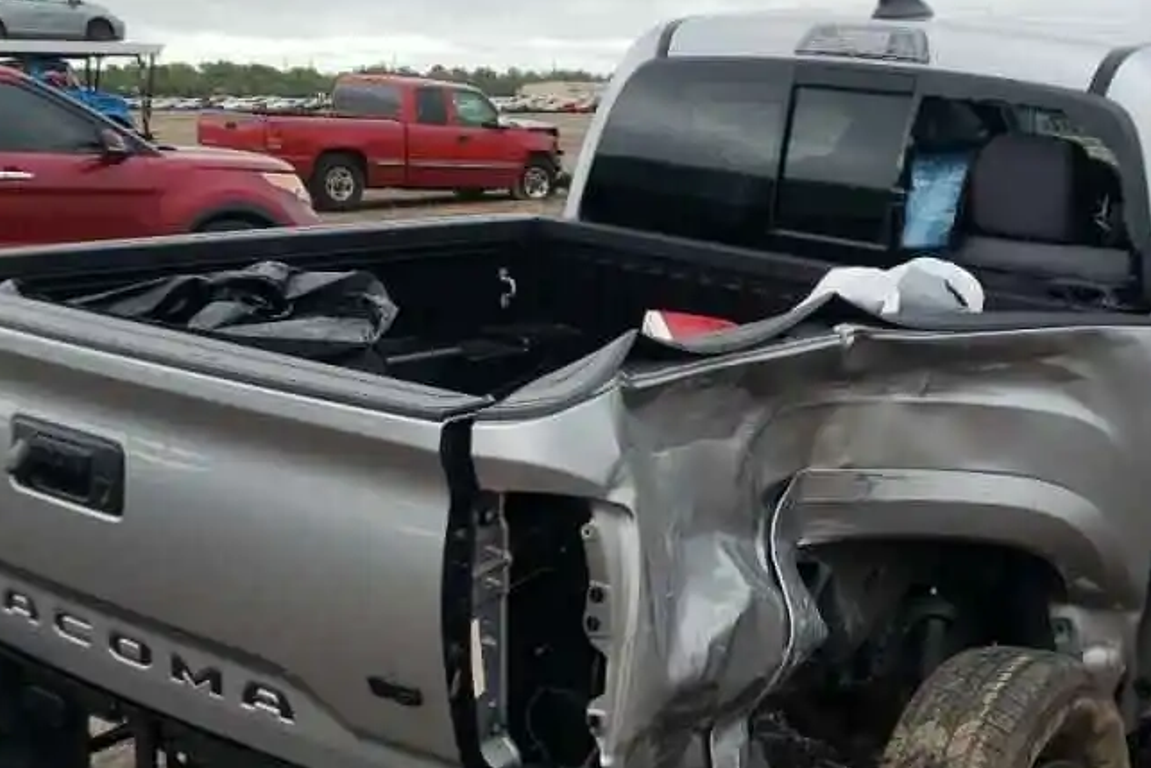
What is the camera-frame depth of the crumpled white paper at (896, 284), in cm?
342.8
